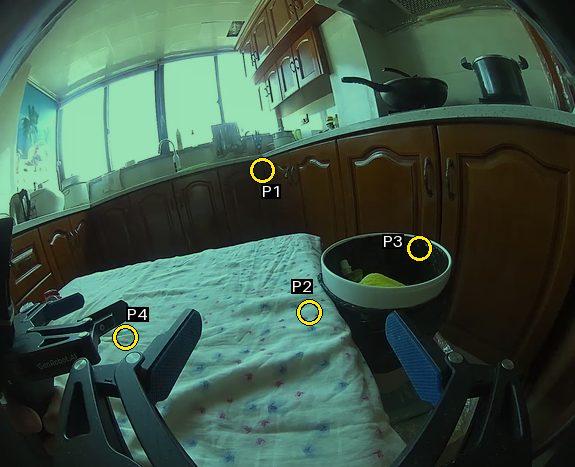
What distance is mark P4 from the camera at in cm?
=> 23.8 cm
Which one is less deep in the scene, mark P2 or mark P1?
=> mark P2
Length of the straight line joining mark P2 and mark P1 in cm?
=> 156.5 cm
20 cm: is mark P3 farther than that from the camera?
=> yes
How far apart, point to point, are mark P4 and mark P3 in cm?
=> 49.4 cm
